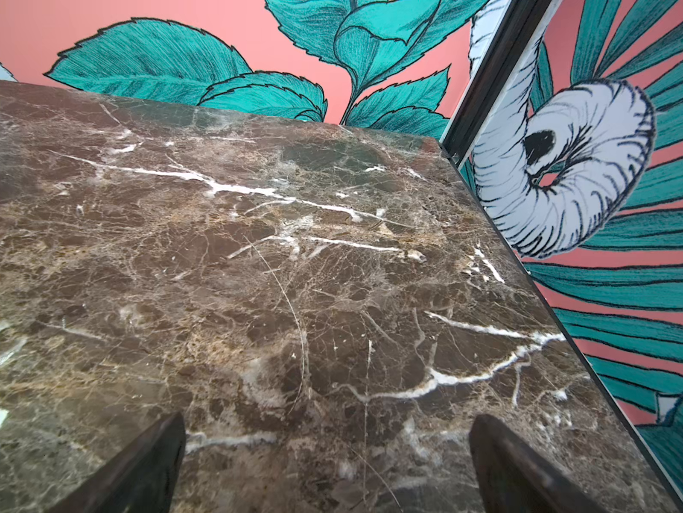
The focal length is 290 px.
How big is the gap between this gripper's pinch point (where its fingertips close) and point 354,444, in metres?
0.07

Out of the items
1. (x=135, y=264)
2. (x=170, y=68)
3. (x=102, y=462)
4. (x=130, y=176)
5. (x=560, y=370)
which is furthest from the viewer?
(x=170, y=68)

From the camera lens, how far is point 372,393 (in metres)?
0.17

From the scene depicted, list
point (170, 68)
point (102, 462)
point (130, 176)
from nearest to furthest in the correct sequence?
point (102, 462) < point (130, 176) < point (170, 68)

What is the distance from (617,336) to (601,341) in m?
0.01

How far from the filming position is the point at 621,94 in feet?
0.92

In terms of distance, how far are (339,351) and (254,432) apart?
6.5 cm

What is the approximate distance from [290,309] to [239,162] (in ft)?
0.54

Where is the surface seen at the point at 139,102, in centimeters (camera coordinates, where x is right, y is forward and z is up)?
(-22.3, 30.9, 15.8)

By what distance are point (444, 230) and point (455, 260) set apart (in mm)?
38

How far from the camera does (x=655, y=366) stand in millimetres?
242

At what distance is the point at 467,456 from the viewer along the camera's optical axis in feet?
0.53

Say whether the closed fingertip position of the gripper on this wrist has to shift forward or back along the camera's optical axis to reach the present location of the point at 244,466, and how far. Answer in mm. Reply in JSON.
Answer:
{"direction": "forward", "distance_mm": 41}

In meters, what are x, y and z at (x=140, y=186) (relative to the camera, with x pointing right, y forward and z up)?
(-0.168, 0.233, 0.055)

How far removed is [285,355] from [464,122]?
1.386 ft

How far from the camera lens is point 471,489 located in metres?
0.15

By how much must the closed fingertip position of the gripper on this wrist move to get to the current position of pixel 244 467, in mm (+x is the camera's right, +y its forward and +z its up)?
(-40, 41, -42)

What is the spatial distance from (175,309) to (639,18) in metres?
0.44

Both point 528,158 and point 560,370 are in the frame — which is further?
point 528,158

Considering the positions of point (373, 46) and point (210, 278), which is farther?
point (373, 46)

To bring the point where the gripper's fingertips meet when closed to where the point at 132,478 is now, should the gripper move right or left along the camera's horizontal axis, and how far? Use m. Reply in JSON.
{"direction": "left", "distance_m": 0.047}

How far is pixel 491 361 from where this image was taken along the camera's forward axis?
205 mm

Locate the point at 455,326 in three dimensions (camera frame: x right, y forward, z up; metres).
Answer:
(0.083, 0.216, -0.049)

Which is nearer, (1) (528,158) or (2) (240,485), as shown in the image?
(2) (240,485)

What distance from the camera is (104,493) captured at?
0.06m

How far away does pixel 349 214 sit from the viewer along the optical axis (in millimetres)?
270

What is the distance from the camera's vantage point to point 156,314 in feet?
0.56
